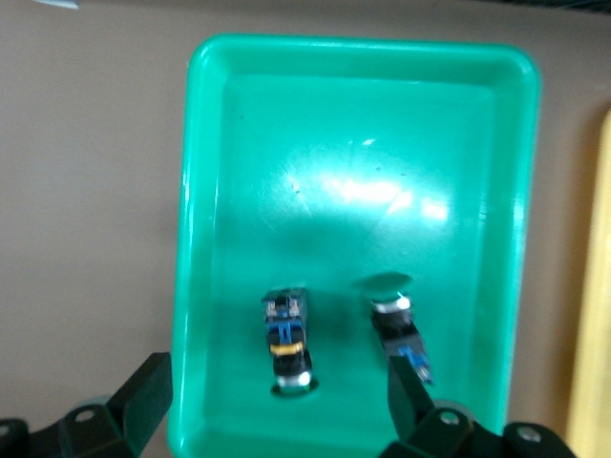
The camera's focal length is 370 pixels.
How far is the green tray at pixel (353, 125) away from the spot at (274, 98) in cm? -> It's about 7 cm.
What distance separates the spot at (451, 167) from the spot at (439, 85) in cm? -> Looks like 6 cm.
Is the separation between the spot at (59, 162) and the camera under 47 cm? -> Yes
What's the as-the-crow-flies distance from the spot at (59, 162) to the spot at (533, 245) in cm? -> About 38 cm apart.
